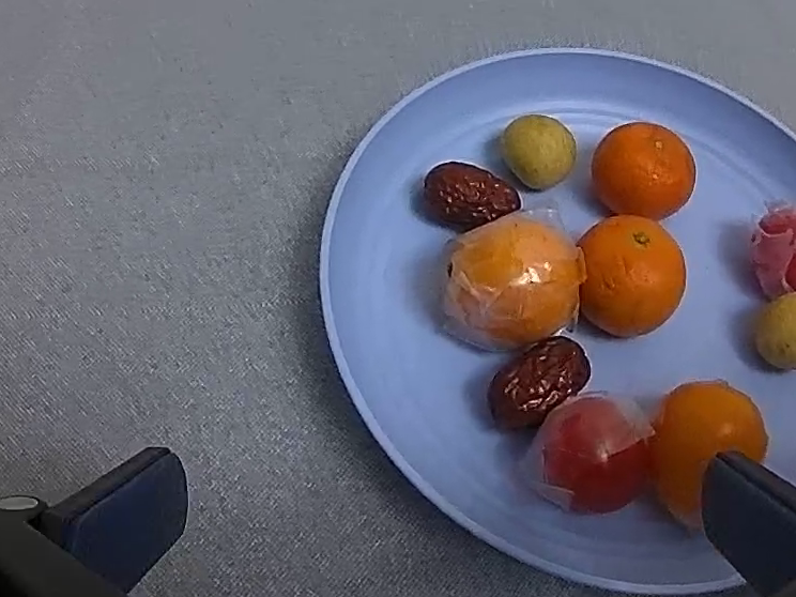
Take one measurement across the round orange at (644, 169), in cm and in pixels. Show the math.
Real size ~ 3.8 cm
Edge pixels: (591, 161), (696, 178)
Apparent size = sqrt((696 - 591)**2 + (178 - 161)**2) = 106 px
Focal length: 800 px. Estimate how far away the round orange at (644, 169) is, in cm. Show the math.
Depth = focal length * real size / apparent size = 800 * 3.8 / 106 = 28.7 cm
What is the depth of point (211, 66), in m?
0.303
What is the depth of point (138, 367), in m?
0.231
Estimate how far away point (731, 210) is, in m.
0.291
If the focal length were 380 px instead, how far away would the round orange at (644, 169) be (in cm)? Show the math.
Depth = focal length * real size / apparent size = 380 * 3.8 / 106 = 13.6 cm
